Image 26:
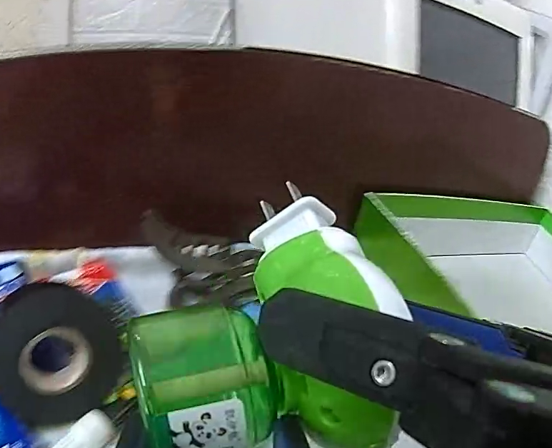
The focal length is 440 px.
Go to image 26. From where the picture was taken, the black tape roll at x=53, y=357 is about 0.185 meters away.
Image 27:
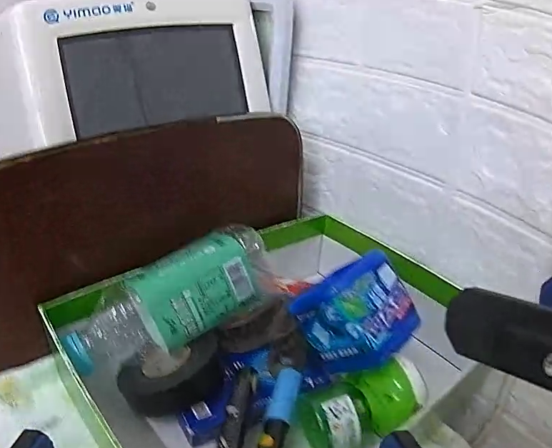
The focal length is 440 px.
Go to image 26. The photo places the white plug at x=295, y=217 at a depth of 0.130 meters.
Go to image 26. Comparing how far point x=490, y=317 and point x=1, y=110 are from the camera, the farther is point x=490, y=317.
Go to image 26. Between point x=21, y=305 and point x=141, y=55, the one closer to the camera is point x=21, y=305.
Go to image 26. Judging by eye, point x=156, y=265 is 0.298 meters from the camera.
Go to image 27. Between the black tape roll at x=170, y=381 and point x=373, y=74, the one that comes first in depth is the black tape roll at x=170, y=381.
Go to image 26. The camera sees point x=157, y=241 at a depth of 0.257 meters.
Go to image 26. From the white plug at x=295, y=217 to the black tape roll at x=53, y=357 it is 0.141 meters.
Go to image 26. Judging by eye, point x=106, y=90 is 0.237 meters from the camera.
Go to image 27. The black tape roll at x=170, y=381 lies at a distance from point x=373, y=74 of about 0.276 meters.
